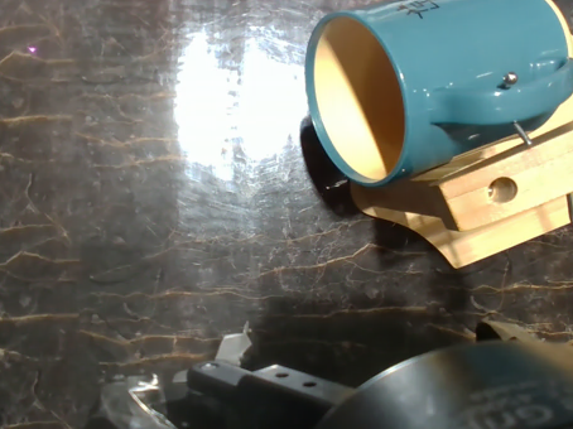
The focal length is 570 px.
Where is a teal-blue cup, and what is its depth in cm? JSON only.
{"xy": [442, 64], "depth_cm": 23.2}
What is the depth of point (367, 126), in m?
0.306
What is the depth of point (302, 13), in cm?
41.9
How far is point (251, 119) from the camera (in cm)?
42.2
